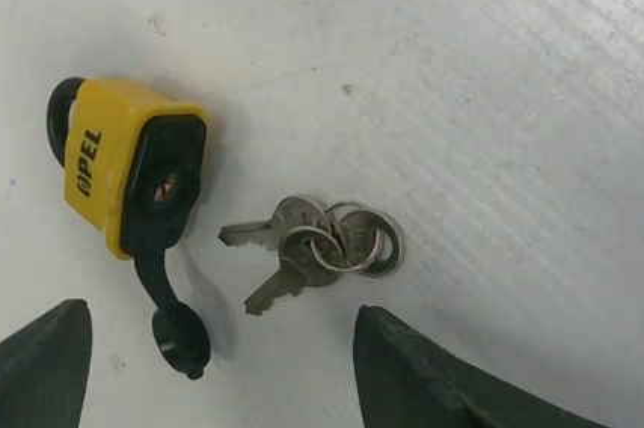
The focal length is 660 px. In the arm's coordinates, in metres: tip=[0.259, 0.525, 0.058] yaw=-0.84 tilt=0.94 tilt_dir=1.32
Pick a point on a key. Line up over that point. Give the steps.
Key: pixel (297, 213)
Going straight down, the gripper lands at: (315, 284)
Gap right in the picture: about -0.007 m
Gap up in the picture: about 0.019 m
Picture right, in the arm's axes = (cos(yaw), sin(yaw)) = (cos(-0.84), sin(-0.84)) = (0.667, -0.745)
Picture up, in the arm's axes = (-sin(yaw), cos(yaw)) = (0.745, 0.667)
Move = gap right * picture right + gap up * picture up = -0.007 * (0.667, -0.745) + 0.019 * (0.745, 0.667) = (0.009, 0.018) m
Goal = tip + move = (0.259, 0.525) + (0.009, 0.018) = (0.268, 0.543) m
Length of the move = sqrt(0.009^2 + 0.018^2) = 0.02012 m
Already lined up (within 0.02 m)? 0.02012 >= 0.02, so no
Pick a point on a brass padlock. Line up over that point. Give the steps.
Brass padlock: pixel (124, 134)
Going straight down, the gripper lands at: (315, 284)
Gap right in the picture: about -0.048 m
Gap up in the picture: about 0.041 m
Picture right, in the arm's axes = (cos(yaw), sin(yaw)) = (cos(-0.84), sin(-0.84)) = (0.667, -0.745)
Picture up, in the arm's axes = (-sin(yaw), cos(yaw)) = (0.745, 0.667)
Move = gap right * picture right + gap up * picture up = -0.048 * (0.667, -0.745) + 0.041 * (0.745, 0.667) = (-0.001, 0.063) m
Goal = tip + move = (0.259, 0.525) + (-0.001, 0.063) = (0.258, 0.588) m
Length of the move = sqrt((-0.001)^2 + 0.063^2) = 0.063 m
Already lined up (within 0.02 m)? 0.063 >= 0.02, so no
